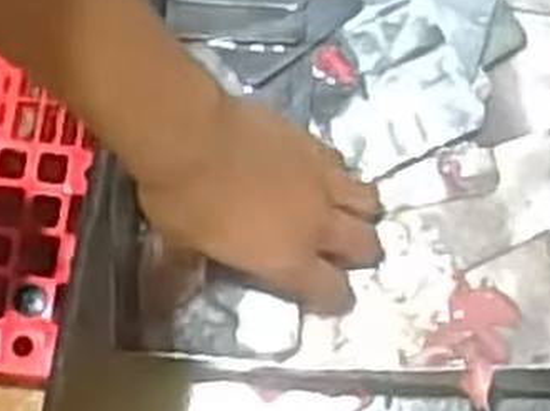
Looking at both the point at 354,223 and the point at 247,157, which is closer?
the point at 247,157

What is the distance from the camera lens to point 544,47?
684 millimetres

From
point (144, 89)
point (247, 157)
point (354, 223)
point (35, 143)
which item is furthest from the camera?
point (35, 143)

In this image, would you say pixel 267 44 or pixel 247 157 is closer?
pixel 247 157

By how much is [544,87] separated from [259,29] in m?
0.161

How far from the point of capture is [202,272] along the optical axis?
26.06 inches

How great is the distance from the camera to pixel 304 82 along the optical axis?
68.7cm

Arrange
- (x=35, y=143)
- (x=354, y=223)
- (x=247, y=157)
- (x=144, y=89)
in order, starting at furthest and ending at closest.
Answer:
1. (x=35, y=143)
2. (x=354, y=223)
3. (x=247, y=157)
4. (x=144, y=89)

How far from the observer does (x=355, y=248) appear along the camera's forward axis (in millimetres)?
649

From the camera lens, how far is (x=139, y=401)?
691 millimetres

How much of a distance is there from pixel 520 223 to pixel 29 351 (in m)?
0.709

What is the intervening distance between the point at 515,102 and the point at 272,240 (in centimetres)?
17.6

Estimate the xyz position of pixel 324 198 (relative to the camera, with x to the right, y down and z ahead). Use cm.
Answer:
(2.4, -0.3, 61.4)

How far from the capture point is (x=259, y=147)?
0.577 metres

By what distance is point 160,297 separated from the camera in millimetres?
661

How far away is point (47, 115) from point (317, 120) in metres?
0.699

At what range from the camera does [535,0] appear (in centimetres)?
69.0

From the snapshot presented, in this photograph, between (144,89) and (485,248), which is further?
(485,248)

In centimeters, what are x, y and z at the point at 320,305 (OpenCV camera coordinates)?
(2.4, 5.2, 64.7)

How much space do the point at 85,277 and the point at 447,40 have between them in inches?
9.45

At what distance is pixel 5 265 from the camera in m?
1.271

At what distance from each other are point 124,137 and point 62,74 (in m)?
0.048

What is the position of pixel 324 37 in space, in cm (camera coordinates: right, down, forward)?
(2.7, -9.4, 69.0)
